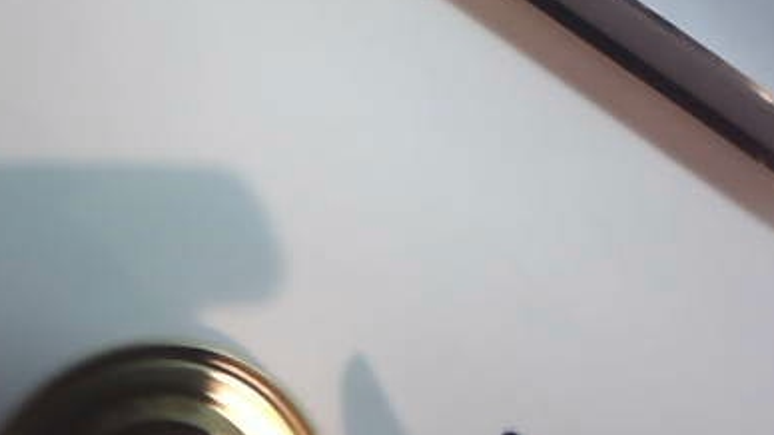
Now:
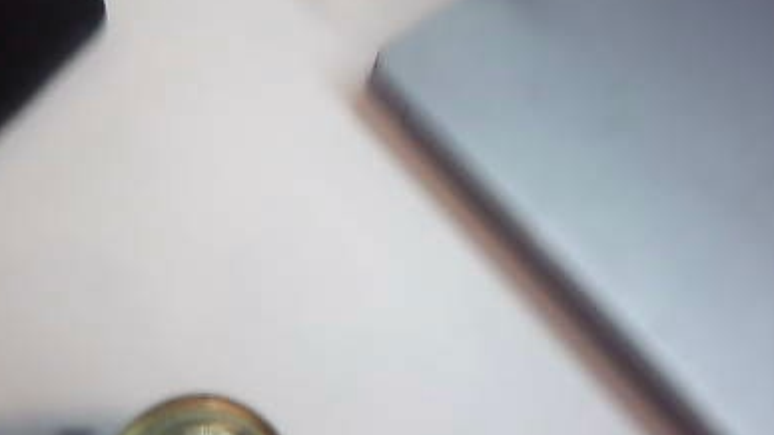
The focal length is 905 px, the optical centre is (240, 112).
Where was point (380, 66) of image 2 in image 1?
out of view
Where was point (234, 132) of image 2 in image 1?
out of view
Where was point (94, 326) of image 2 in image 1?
out of view
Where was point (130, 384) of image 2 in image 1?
out of view
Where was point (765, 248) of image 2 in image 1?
out of view
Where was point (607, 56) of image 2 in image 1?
out of view
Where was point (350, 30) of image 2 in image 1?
out of view
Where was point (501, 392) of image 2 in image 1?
out of view
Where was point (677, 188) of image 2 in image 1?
out of view
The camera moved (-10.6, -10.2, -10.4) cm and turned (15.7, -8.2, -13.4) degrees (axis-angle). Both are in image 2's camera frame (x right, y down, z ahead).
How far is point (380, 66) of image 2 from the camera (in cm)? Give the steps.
Match in image 1: out of view, so can't triangulate
Estimated depth: about 36.8 cm
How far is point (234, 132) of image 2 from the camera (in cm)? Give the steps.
Match in image 1: out of view, so can't triangulate
Estimated depth: about 37.1 cm
